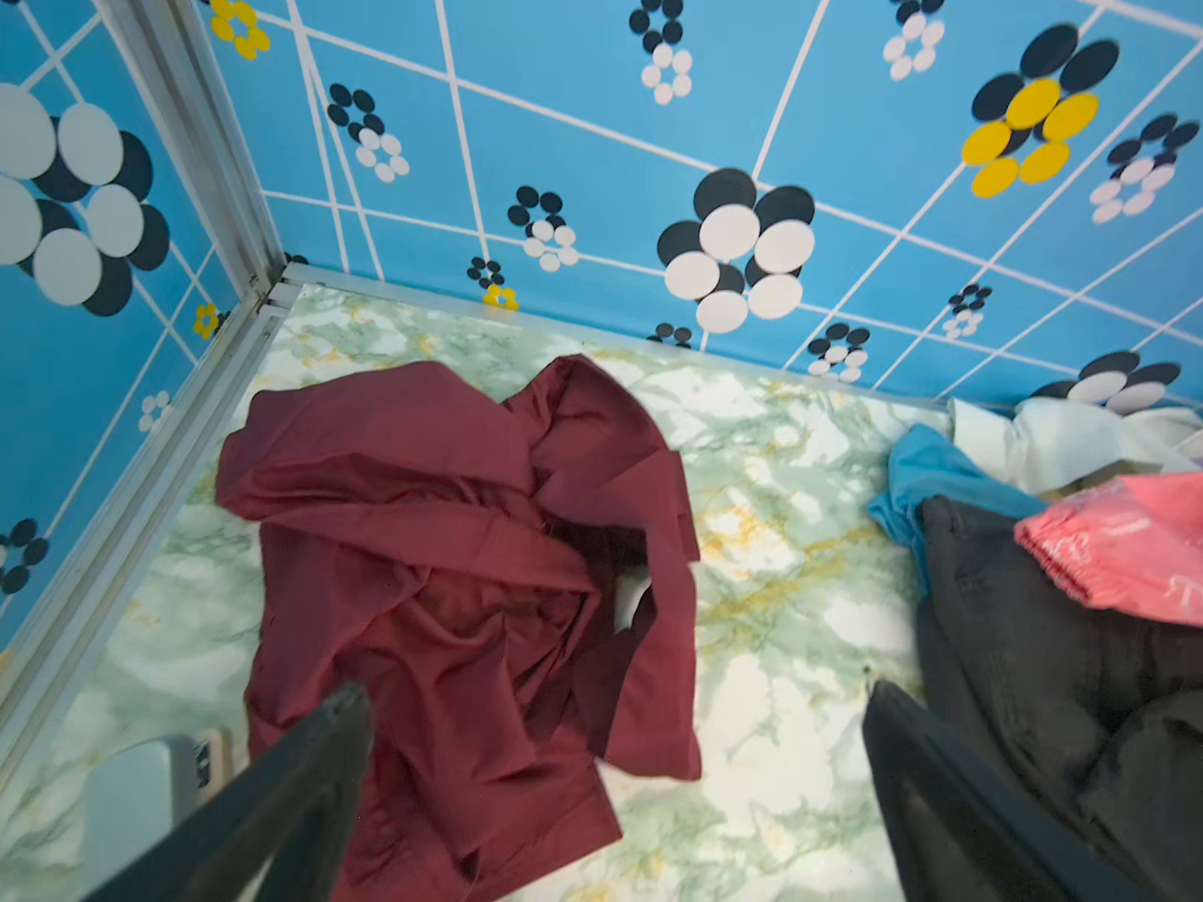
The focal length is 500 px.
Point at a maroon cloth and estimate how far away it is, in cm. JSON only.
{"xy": [455, 517], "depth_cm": 31.4}
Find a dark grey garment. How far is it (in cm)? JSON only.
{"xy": [1148, 727], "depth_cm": 35.5}
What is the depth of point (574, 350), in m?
0.529
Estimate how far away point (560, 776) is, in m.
0.304
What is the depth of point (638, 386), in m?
0.523
